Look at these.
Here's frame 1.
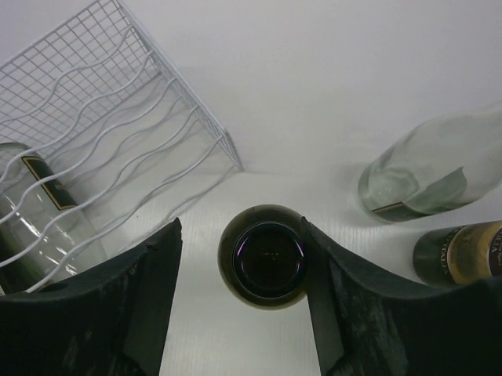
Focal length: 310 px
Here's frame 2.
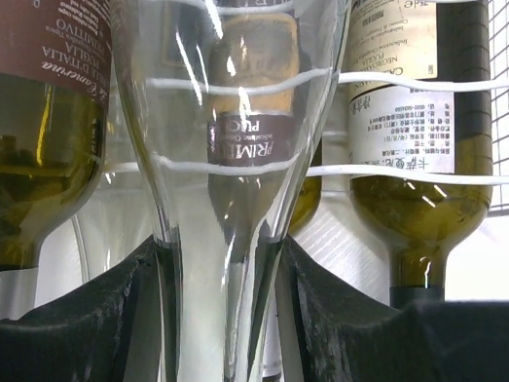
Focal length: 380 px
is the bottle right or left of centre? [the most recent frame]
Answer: Right
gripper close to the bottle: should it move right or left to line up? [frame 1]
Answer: Right
